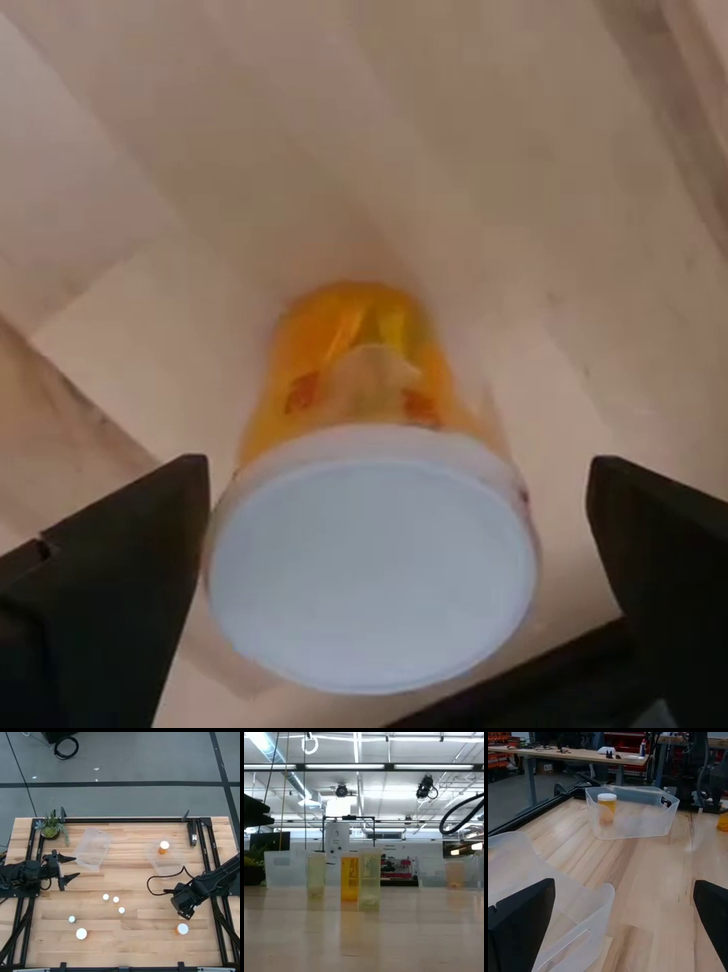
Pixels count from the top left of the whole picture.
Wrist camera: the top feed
[request] Sideways move to line up with the white cap @ (371, 536), please. Use centimeters. Format: JSON Count right as positive.
[reply] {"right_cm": -0.7}
